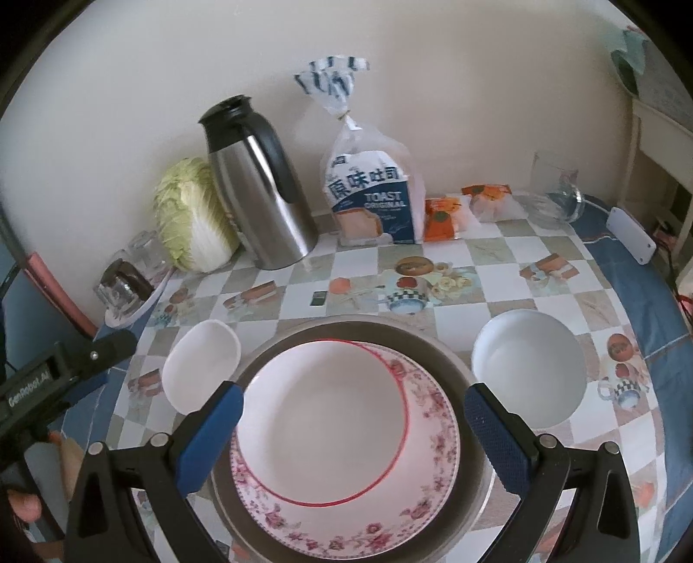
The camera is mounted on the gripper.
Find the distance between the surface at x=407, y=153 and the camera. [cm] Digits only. 31.2
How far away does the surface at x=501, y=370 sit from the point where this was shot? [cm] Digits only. 21.3
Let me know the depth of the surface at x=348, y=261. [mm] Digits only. 388
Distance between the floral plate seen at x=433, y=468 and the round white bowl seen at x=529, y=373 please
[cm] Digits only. 12.8
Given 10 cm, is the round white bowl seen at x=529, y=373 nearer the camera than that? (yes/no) no
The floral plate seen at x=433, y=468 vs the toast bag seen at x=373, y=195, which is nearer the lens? floral plate
